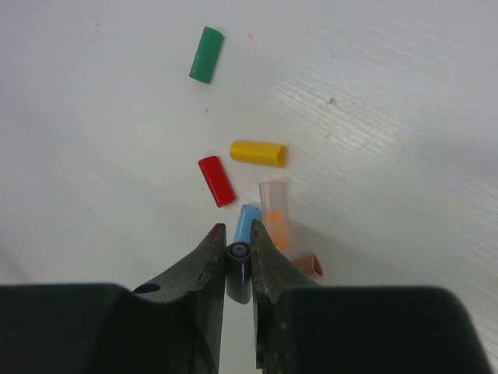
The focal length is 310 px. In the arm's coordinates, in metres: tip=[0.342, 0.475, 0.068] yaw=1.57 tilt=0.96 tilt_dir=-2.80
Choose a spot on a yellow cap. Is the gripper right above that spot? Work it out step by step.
Yellow cap: pixel (254, 152)
Spot straight below the gripper: (267, 222)
Offset right in the image ≈ -0.002 m
Offset up in the image ≈ 0.040 m
Image right, in the arm's axes = (cos(yaw), sin(yaw)) = (cos(1.57), sin(1.57)) = (0.001, 1.000)
Image up, in the arm's axes = (-sin(yaw), cos(yaw)) = (-1.000, 0.001)
Move = offset right × image right + offset up × image up = -0.002 × (0.001, 1.000) + 0.040 × (-1.000, 0.001) = (-0.040, -0.002) m
Target = tip + move = (0.342, 0.475) + (-0.040, -0.002) = (0.302, 0.473) m
Length of the move = √((-0.040)² + (-0.002)²) = 0.040 m
Lined up (within 0.02 m)? 0.040 ≥ 0.02, so no
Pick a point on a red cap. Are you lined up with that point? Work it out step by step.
Red cap: pixel (212, 167)
Spot straight below the gripper: (267, 222)
Offset right in the image ≈ -0.032 m
Offset up in the image ≈ 0.033 m
Image right, in the arm's axes = (cos(yaw), sin(yaw)) = (cos(1.57), sin(1.57)) = (0.001, 1.000)
Image up, in the arm's axes = (-sin(yaw), cos(yaw)) = (-1.000, 0.001)
Move = offset right × image right + offset up × image up = -0.032 × (0.001, 1.000) + 0.033 × (-1.000, 0.001) = (-0.033, -0.032) m
Target = tip + move = (0.342, 0.475) + (-0.033, -0.032) = (0.309, 0.443) m
Length of the move = √((-0.033)² + (-0.032)²) = 0.046 m
Lined up (within 0.02 m)? 0.046 ≥ 0.02, so no
